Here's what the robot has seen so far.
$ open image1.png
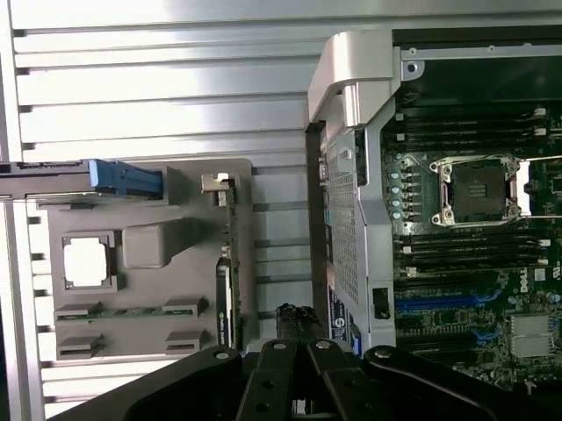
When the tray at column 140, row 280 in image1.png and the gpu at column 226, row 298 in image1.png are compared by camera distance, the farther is the tray.
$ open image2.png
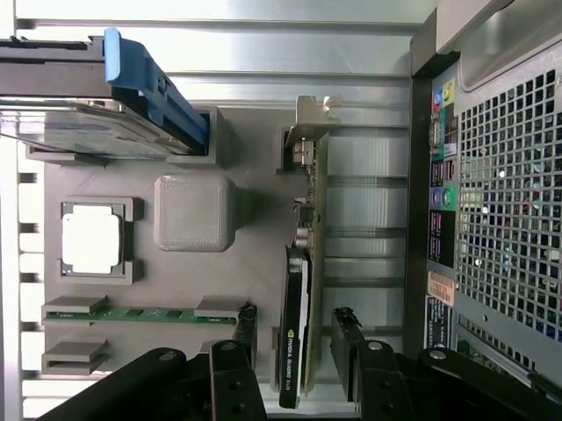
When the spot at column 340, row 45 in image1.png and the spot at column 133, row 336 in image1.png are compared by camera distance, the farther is the spot at column 133, row 336 in image1.png.
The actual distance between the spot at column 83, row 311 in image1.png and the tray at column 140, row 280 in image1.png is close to 6.1 cm.
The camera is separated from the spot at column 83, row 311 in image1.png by 34.4 cm.
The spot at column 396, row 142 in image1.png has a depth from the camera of 35.5 cm.
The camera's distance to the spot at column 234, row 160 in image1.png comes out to 37.0 cm.
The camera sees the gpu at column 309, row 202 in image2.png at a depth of 20.7 cm.
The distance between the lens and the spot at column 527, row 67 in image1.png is 23.9 cm.
